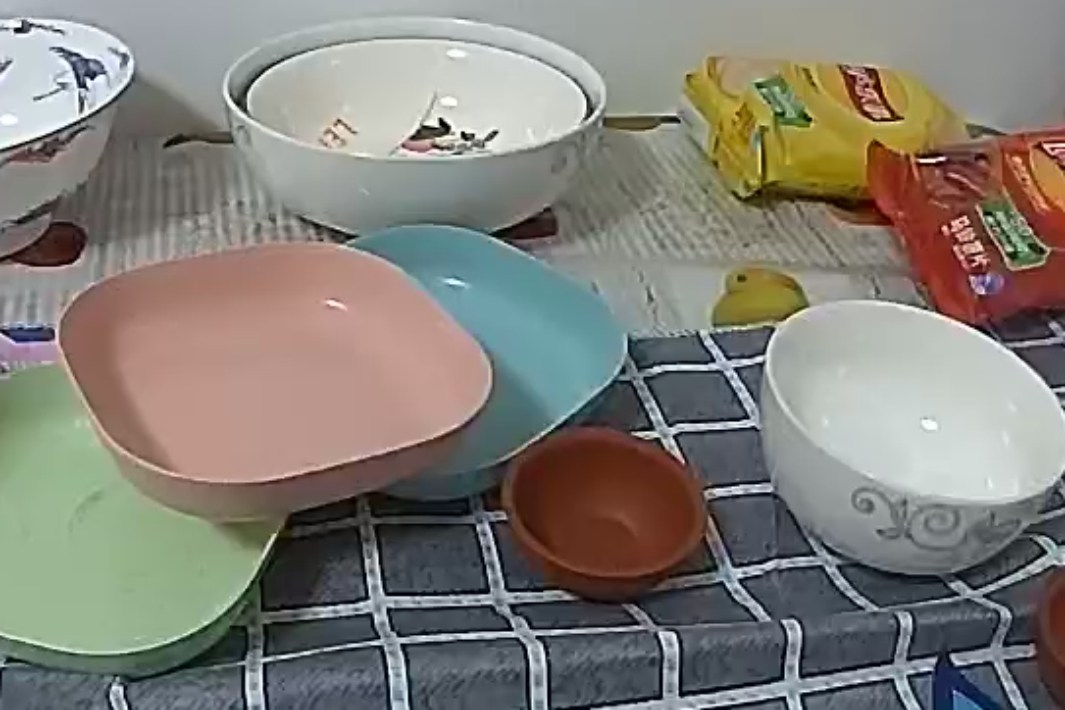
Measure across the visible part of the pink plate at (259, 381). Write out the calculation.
True span ≈ 14.4 cm
Edge pixels: (87, 408), (480, 347)
Span in pixels = √((480 − 87)² + (408 − 347)²) = 398 px
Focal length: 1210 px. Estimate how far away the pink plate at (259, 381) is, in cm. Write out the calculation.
Depth = focal length × true span / span in pixels = 1210 × 14.4 / 398 = 43.8 cm
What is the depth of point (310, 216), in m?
0.576
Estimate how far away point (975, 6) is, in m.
0.739
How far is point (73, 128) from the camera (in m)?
0.535
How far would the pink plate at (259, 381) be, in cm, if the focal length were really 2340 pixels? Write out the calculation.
Depth = focal length × true span / span in pixels = 2340 × 14.4 / 398 = 84.7 cm
